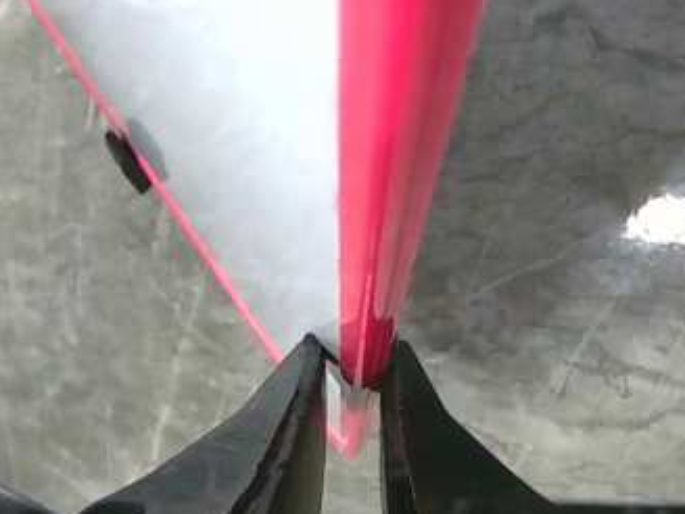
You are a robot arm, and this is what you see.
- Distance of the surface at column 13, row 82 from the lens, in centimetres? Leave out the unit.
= 39.3
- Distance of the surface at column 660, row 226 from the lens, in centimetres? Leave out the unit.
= 22.3
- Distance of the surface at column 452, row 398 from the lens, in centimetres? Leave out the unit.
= 28.8
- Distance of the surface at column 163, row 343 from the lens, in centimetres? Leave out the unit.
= 38.4
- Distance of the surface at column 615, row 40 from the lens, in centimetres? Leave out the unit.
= 21.6
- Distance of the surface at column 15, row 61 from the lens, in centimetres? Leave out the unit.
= 38.8
